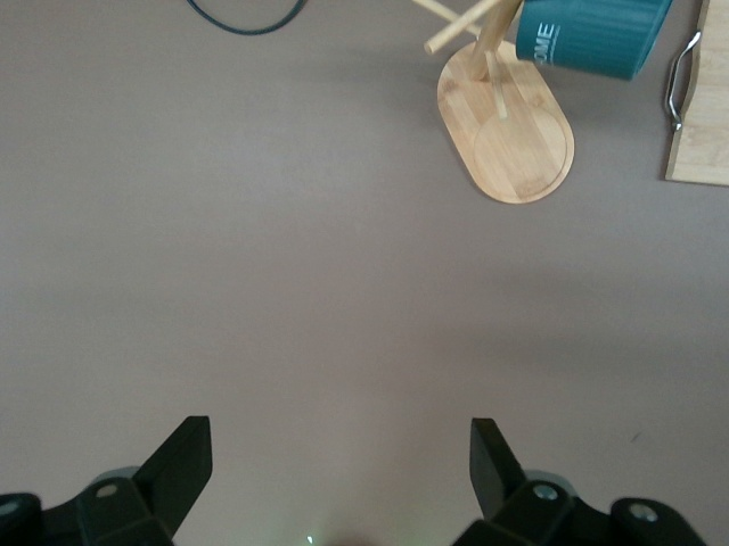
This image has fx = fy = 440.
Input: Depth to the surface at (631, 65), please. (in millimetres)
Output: 344 millimetres
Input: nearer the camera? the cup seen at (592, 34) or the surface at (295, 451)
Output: the cup seen at (592, 34)
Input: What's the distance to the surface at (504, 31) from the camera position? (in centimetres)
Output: 41.3 centimetres
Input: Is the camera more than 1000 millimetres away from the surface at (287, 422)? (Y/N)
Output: N
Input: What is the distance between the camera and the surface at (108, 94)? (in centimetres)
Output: 63.1 centimetres
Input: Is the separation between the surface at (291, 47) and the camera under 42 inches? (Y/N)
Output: Y
